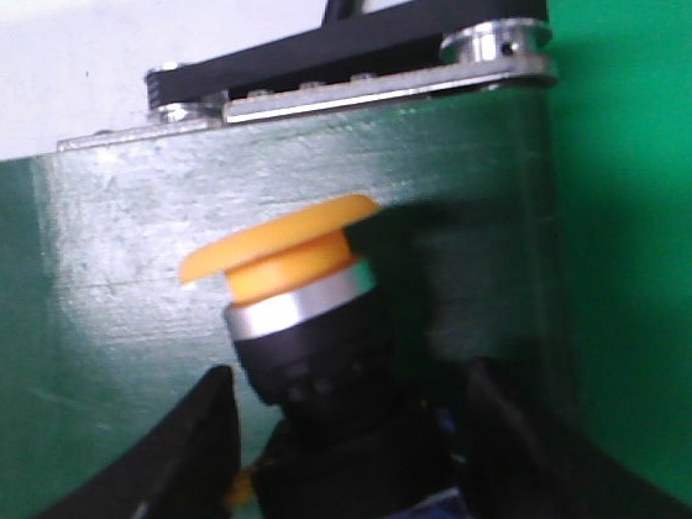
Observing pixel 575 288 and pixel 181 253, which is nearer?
pixel 181 253

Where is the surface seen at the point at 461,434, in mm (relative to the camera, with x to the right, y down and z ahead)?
(24, 36, 127)

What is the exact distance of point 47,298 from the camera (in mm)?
164

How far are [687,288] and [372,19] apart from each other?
0.435 feet

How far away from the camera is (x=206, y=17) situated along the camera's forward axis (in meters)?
0.232

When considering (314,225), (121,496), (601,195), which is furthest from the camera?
(601,195)

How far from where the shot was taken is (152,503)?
71 millimetres

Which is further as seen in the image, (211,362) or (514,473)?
(211,362)

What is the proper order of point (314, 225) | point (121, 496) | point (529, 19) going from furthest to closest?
1. point (529, 19)
2. point (314, 225)
3. point (121, 496)

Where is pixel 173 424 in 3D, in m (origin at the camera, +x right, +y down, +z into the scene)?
(-0.025, 0.024, 0.091)

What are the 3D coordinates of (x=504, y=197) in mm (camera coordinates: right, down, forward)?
(37, -15, 143)

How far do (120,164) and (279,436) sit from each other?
87 mm

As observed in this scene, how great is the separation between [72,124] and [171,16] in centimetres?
5.8

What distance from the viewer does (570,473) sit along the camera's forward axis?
0.076 meters

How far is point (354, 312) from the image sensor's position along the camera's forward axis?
4.11 inches

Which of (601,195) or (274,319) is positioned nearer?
(274,319)

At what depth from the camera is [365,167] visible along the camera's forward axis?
0.486ft

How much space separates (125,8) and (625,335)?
22.0 centimetres

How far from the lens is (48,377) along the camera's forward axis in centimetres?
16.4

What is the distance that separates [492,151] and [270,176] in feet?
0.179

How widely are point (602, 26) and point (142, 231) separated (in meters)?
0.163

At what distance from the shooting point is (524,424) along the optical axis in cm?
8.8

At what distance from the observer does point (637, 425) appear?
7.88 inches
